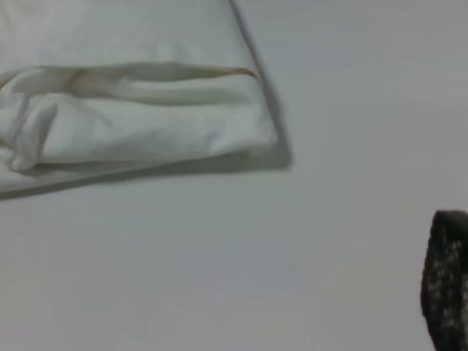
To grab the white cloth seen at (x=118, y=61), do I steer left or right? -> left
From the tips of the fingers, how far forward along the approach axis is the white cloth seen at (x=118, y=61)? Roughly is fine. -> 342 mm
